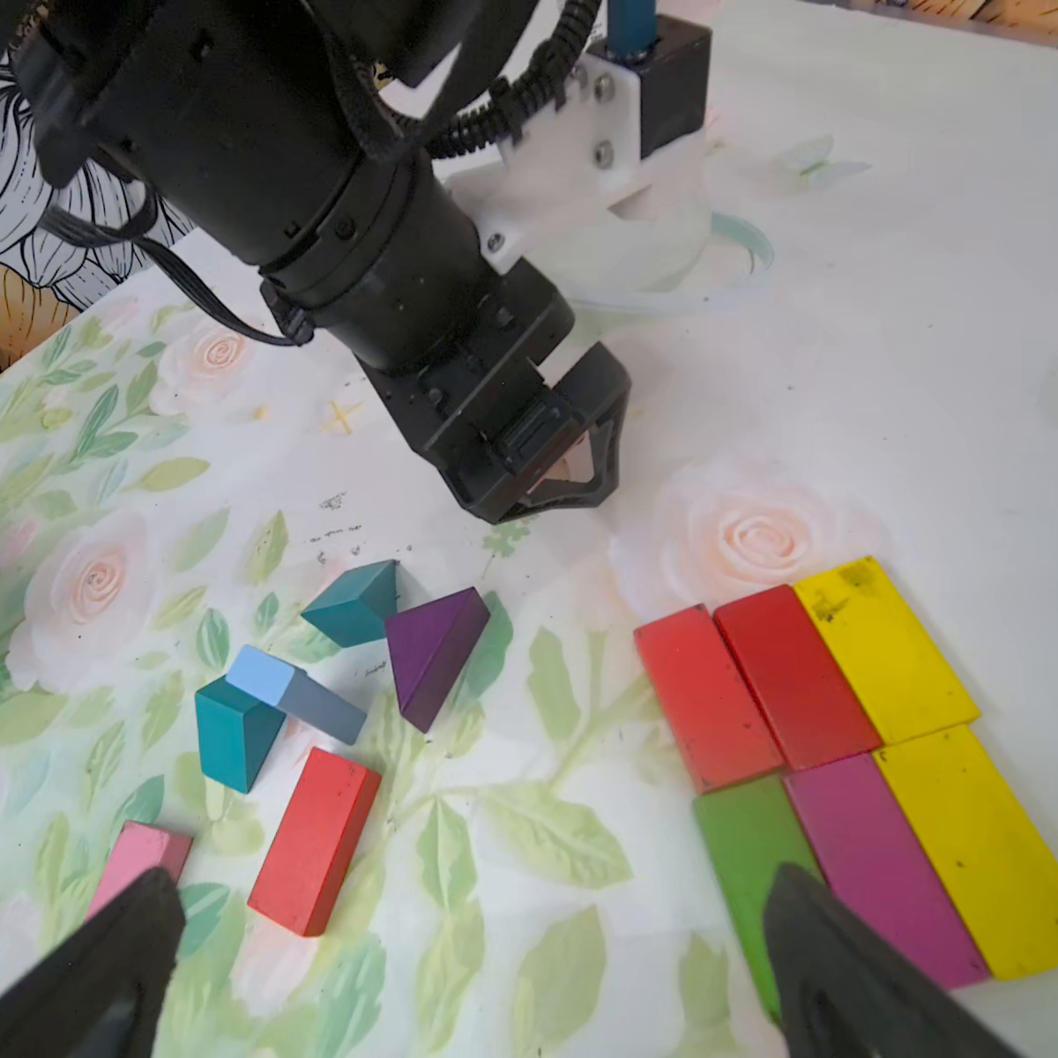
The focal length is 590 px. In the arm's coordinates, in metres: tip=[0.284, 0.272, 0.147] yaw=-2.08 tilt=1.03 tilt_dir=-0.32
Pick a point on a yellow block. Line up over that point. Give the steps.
Yellow block: pixel (1028, 920)
Spot straight below the gripper: (591, 913)
Gap right in the picture ≈ 0.123 m
Gap up in the picture ≈ -0.001 m
Picture right, in the arm's axes = (cos(yaw), sin(yaw)) = (cos(-2.08), sin(-2.08)) = (-0.487, -0.873)
Picture up, in the arm's axes = (-sin(yaw), cos(yaw)) = (0.873, -0.487)
Move = gap right × picture right + gap up × picture up = 0.123 × (-0.487, -0.873) + (-0.001) × (0.873, -0.487) = (-0.061, -0.107) m
New position = tip + move = (0.284, 0.272) + (-0.061, -0.107) = (0.223, 0.165) m
Distance to move = √((-0.061)² + (-0.107)²) = 0.123 m
Lined up already (within 0.02 m)? 0.123 ≥ 0.02, so no
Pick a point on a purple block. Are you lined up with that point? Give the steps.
Purple block: pixel (428, 633)
Spot straight below the gripper: (591, 913)
Gap right in the picture ≈ -0.054 m
Gap up in the picture ≈ 0.093 m
Picture right, in the arm's axes = (cos(yaw), sin(yaw)) = (cos(-2.08), sin(-2.08)) = (-0.487, -0.873)
Picture up, in the arm's axes = (-sin(yaw), cos(yaw)) = (0.873, -0.487)
Move = gap right × picture right + gap up × picture up = -0.054 × (-0.487, -0.873) + 0.093 × (0.873, -0.487) = (0.107, 0.002) m
New position = tip + move = (0.284, 0.272) + (0.107, 0.002) = (0.391, 0.274) m
Distance to move = √(0.107² + 0.002²) = 0.107 m
Lined up (within 0.02 m)? 0.107 ≥ 0.02, so no
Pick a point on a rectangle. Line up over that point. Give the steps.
Rectangle: pixel (823, 729)
Spot straight below the gripper: (591, 913)
Gap right in the picture ≈ 0.084 m
Gap up in the picture ≈ 0.050 m
Picture right, in the arm's axes = (cos(yaw), sin(yaw)) = (cos(-2.08), sin(-2.08)) = (-0.487, -0.873)
Picture up, in the arm's axes = (-sin(yaw), cos(yaw)) = (0.873, -0.487)
Move = gap right × picture right + gap up × picture up = 0.084 × (-0.487, -0.873) + 0.050 × (0.873, -0.487) = (0.003, -0.098) m
New position = tip + move = (0.284, 0.272) + (0.003, -0.098) = (0.287, 0.174) m
Distance to move = √(0.003² + (-0.098)²) = 0.098 m
Lined up already (within 0.02 m)? 0.098 ≥ 0.02, so no
